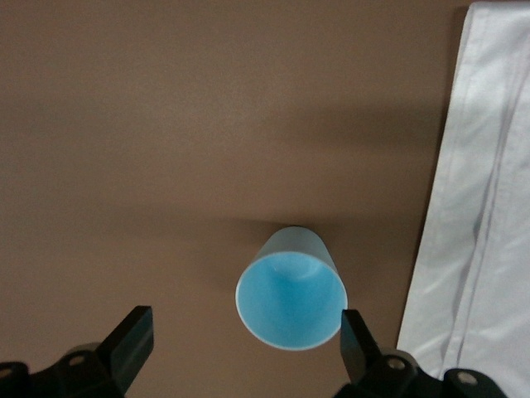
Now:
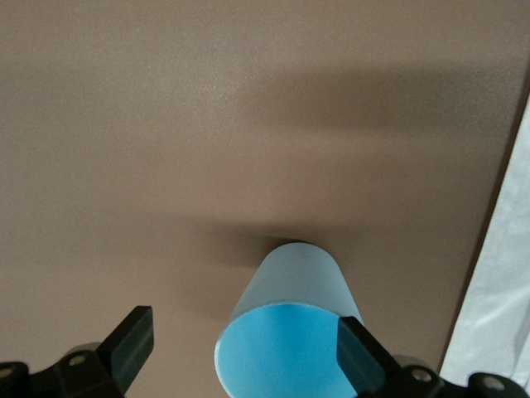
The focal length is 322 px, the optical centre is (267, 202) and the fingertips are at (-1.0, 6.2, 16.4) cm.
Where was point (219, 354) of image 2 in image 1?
[239, 297]
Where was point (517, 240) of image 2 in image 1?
[446, 226]
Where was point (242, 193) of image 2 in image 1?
[249, 191]
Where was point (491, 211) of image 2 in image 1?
[427, 206]
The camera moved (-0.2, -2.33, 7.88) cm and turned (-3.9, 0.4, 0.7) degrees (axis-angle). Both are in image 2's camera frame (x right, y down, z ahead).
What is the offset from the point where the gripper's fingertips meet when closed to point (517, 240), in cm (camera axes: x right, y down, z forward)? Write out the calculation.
Match in image 1: (446, 226)
Lens distortion: small
With the camera's turn undone = (446, 226) rotated by (3.9, -0.4, -0.7) degrees = (443, 202)
Parallax in x = 443 − 517 = -74 px
Pixels from centre = 443 − 267 = 176 px
Depth = (focal length × move right − pixels from centre × move ahead) / parallax = (322 × (-0.2) − 176 × 7.88) / (-74) = (-64.4 − 1386.88) / (-74) = -1451.28 / (-74) = 19.6 cm
Right of the camera ≈ 15.4 cm
Down from the camera ≈ 2.4 cm
Offset = (right, down, depth) − fingertips = (15.4, 2.4, 19.6) − (-1.0, 6.2, 16.4) = (16.4, -3.8, 3.2) cm
Between the fingers? no
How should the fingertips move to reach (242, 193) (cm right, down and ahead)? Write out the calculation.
Match in image 1: (249, 191)
Lens distortion: small
With the camera's turn undone = (249, 191) rotated by (3.9, -0.4, -0.7) degrees = (246, 169)
Parallax in y = 169 − 193 = -24 px
Pixels from centre = 169 − 202 = -33 px
Depth = (focal length × move down − pixels from centre × move ahead) / parallax = (322 × (-2.33) − (-33) × 7.88) / (-24) = (-750.26 − (-260.04)) / (-24) = -490.22 / (-24) = 20.4 cm
Right of the camera = (x − centre x) × depth / focal length = (242 − 267) × 20.4 / 322 = -1.6 cm
Down from the camera = (y − centre y) × depth / focal length = (193 − 202) × 20.4 / 322 = -0.6 cm
Offset = (right, down, depth) − fingertips = (-1.6, -0.6, 20.4) − (-1.0, 6.2, 16.4) = (-0.6, -6.8, 4.0) cm
Between the fingers? no
